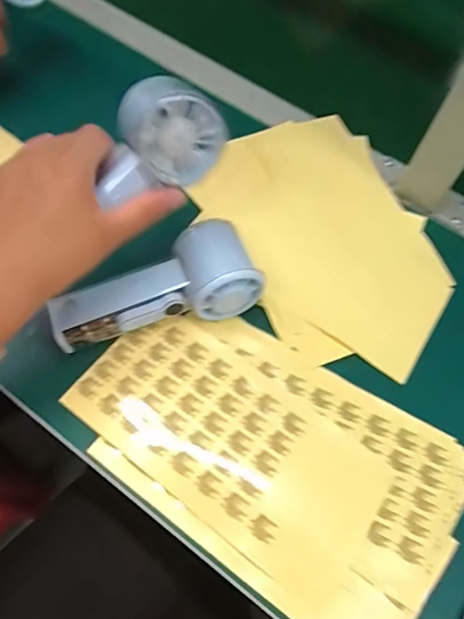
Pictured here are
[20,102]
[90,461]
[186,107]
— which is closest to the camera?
[186,107]

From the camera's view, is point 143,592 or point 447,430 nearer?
point 447,430

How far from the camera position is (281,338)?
1.210ft

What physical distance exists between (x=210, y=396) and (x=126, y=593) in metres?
0.257

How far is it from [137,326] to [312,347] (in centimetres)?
13.5

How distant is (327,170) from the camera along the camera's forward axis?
0.447m

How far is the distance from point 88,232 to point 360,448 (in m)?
0.230

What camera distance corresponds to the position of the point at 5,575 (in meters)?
0.429

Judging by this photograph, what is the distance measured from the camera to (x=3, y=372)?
0.393 metres

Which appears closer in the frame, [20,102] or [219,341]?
[219,341]

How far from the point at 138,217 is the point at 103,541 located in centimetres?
33.9

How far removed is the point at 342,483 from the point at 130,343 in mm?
182

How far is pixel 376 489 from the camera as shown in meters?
0.318

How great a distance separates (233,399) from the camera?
337mm

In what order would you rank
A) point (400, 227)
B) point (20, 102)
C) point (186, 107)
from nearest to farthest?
point (186, 107) → point (400, 227) → point (20, 102)

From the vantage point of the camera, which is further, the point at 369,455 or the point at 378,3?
the point at 378,3

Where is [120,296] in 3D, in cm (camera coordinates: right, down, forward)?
(-8.0, -0.9, 34.0)

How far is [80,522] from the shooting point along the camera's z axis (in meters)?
0.458

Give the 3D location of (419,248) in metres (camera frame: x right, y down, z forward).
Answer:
(0.168, -0.055, 0.423)

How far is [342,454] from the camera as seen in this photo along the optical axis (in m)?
0.327

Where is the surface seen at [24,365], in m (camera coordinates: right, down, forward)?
(-0.175, 0.048, 0.399)

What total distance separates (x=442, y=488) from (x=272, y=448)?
0.119 meters

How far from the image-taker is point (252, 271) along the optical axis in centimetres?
33.2
